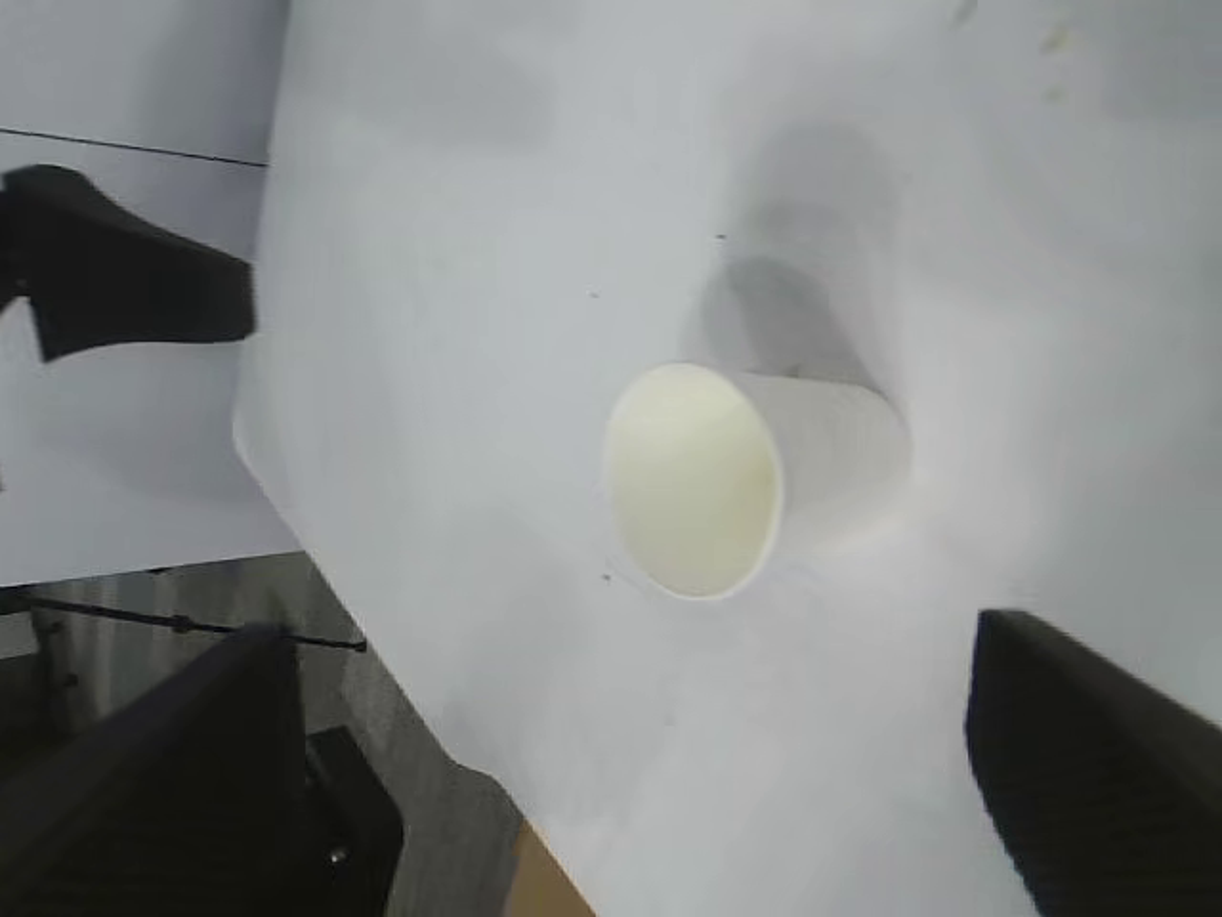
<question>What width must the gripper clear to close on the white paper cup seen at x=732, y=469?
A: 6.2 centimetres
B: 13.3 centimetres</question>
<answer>A</answer>
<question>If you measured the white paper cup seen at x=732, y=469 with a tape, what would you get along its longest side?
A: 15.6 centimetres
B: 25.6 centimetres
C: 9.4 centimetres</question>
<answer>C</answer>
